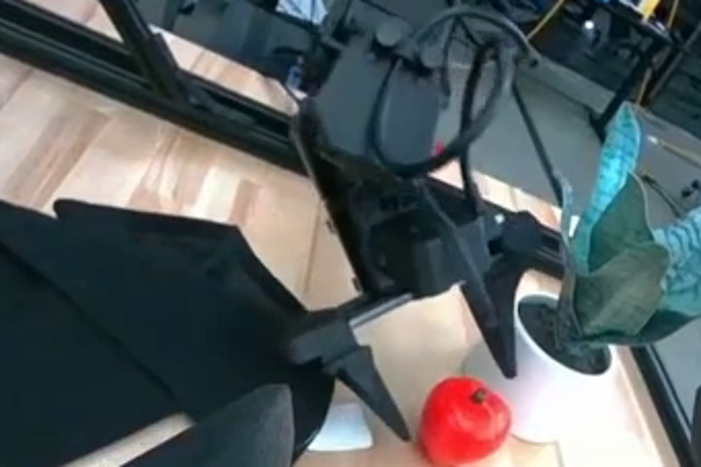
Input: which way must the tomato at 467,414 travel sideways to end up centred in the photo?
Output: Left.
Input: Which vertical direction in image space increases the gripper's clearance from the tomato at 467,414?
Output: Up.
